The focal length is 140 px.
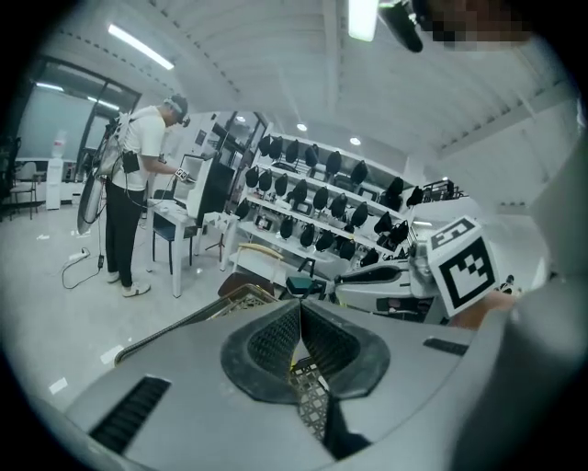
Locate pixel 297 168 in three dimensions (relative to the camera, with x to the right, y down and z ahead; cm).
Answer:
(0.9, -79.9, 161.2)

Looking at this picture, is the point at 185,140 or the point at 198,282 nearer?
the point at 198,282

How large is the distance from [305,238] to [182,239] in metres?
1.139

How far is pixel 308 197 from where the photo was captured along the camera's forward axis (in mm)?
1665

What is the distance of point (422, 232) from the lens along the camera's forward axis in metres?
4.844

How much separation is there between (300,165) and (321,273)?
1.322 metres

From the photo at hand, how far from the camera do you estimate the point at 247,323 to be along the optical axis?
0.247 feet

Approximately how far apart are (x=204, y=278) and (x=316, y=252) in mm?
1377

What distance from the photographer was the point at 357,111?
1589mm

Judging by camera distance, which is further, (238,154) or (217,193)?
(238,154)

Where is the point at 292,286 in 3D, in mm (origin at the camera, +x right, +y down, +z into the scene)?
(-31, 427, 1081)

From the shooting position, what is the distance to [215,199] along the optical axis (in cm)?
115.4

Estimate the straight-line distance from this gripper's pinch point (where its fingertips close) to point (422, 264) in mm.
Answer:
148

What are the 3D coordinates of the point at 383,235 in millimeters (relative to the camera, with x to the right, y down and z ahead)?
(1006, 25, 1455)

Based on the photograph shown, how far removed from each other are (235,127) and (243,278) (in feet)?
20.250

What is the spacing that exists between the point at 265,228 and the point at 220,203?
67.5 cm

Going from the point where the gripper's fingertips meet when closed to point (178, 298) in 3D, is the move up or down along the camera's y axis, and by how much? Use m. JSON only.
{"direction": "down", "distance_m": 0.545}

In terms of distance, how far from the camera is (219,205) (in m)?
1.234

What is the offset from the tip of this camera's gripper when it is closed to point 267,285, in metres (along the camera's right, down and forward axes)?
(-0.248, 0.380, 0.999)

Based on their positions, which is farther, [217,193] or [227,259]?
[227,259]

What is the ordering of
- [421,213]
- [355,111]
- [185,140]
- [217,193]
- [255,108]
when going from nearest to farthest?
[217,193]
[355,111]
[255,108]
[185,140]
[421,213]

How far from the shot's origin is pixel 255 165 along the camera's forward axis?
1519 millimetres

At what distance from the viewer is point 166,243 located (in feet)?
5.198

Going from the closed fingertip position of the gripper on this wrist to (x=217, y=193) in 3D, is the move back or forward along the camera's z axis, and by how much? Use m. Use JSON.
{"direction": "forward", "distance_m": 1.042}

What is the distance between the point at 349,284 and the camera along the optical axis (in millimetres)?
181

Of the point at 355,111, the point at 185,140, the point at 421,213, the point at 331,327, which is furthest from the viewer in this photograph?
the point at 421,213

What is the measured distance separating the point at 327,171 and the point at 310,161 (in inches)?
8.66
